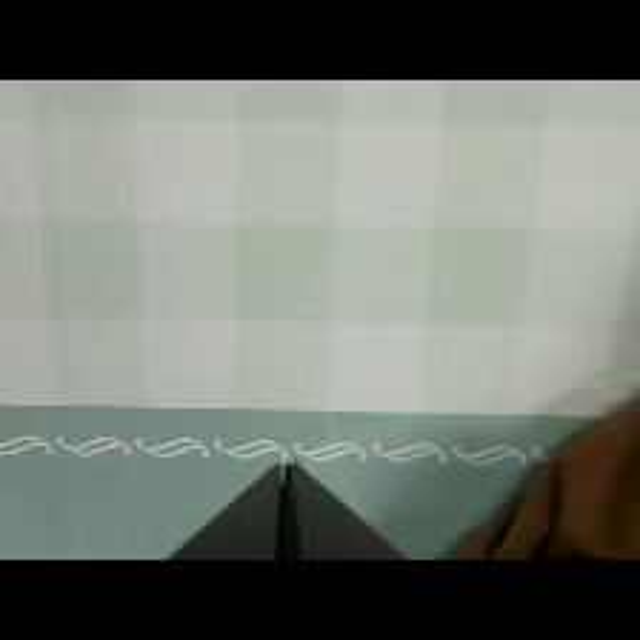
How far into the scene is pixel 141,181, counting from the camera? Give it in inches. Reply in plain English. Close to 10.8 inches.
please estimate depth for pixel 327,318
Give it in inches. Reply in plain English. It's about 11.4 inches away.
Depth-wise, pixel 275,490 or pixel 504,538: which comes first? Reply in plain English. Going with pixel 275,490.
Camera distance of pixel 364,147? Give it in inches. Reply in plain English. Maybe 10.6 inches.
Estimate the camera's range to pixel 358,187. Give it in inches. Reply in plain English. Maybe 10.8 inches.
How far away does pixel 172,521 sit from the point where this was shot? Give it in inches. Reply in plain English. Close to 12.4 inches.
What is the direct line distance between pixel 172,521 and pixel 275,490? Give it in inches. Reply in plain English. I'd say 6.2 inches.
